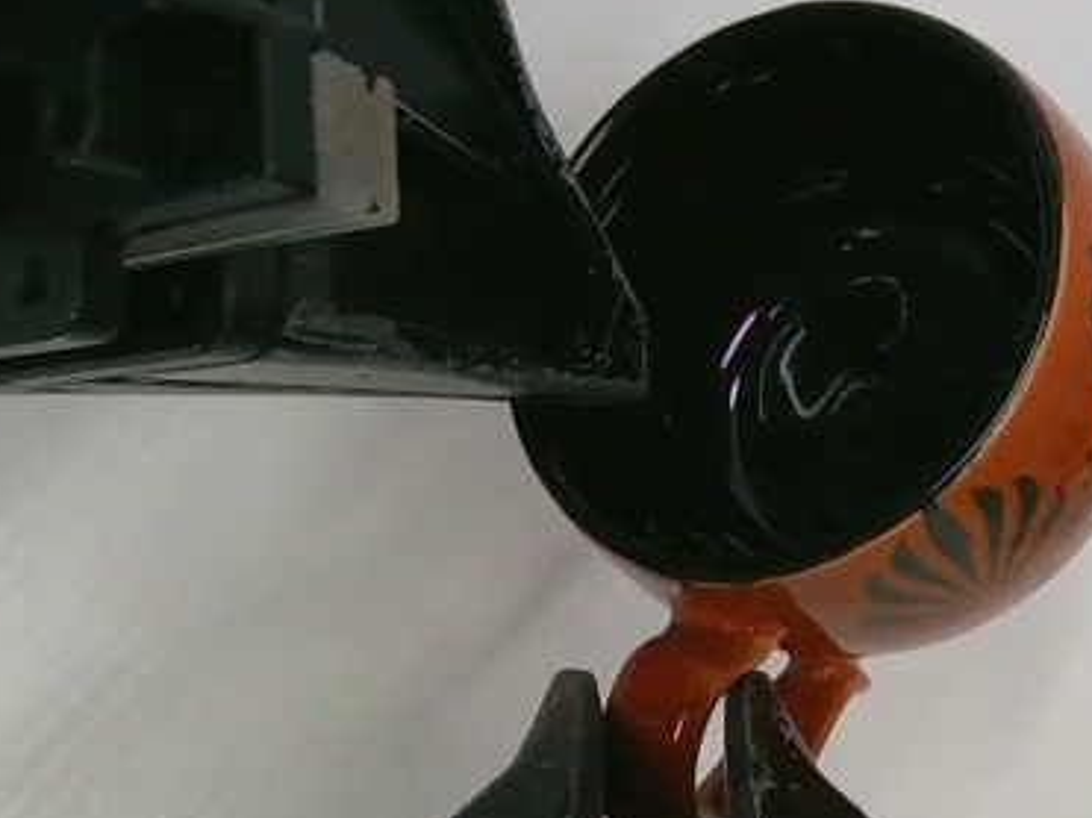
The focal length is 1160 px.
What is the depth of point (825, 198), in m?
0.16
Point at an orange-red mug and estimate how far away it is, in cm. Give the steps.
Pixel: (878, 254)
Edge pixels: (574, 158), (973, 626)
Span in the image = √((973 - 574)² + (626 - 158)²) = 615 px
Actual span ≈ 8.1 cm
Distance from the camera = focal length · actual span / span in the image = 1160 · 8.1 / 615 = 15.3 cm
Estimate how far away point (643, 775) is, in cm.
12.8
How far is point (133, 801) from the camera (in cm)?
21.2
